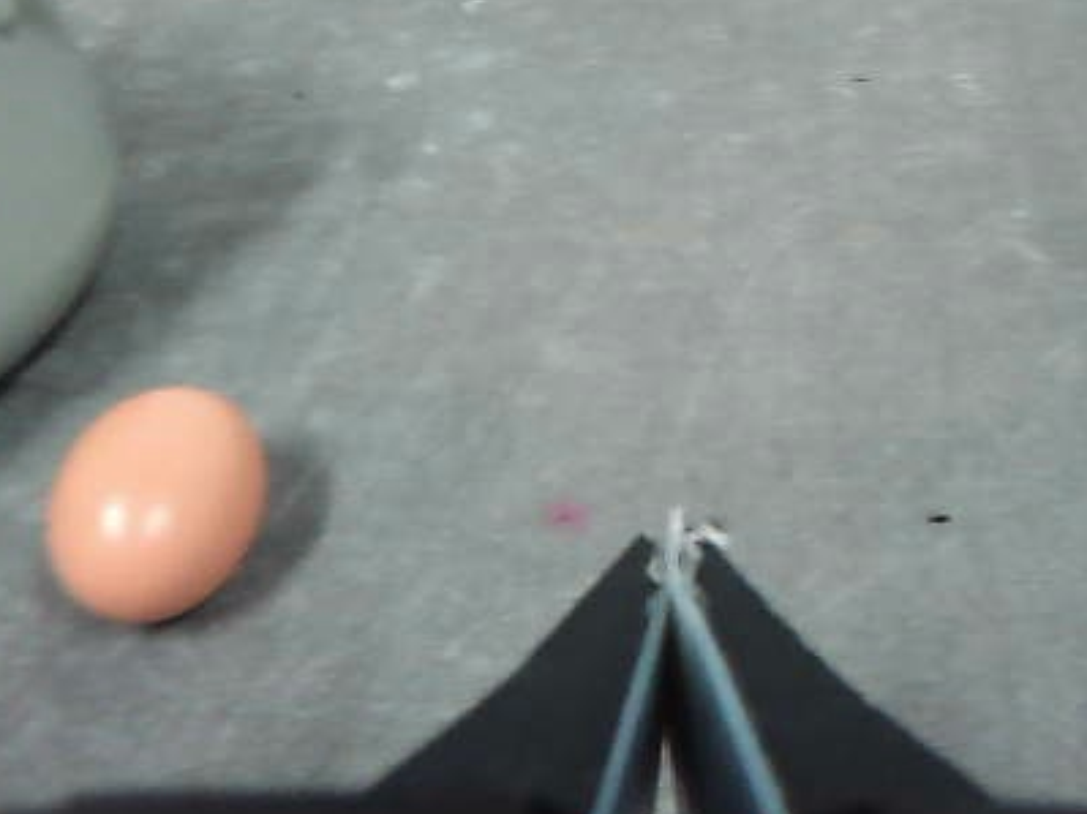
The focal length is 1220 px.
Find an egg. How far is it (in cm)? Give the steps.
Location: (162, 480)
Opposite edges: (156, 390), (156, 619)
Apparent size = 619 - 390 = 229 px
True size ~ 5.3 cm
Depth = focal length * true size / apparent size = 1220 * 5.3 / 229 = 28.2 cm
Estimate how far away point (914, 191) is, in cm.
41.1
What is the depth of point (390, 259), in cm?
38.8
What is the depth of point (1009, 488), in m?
0.295
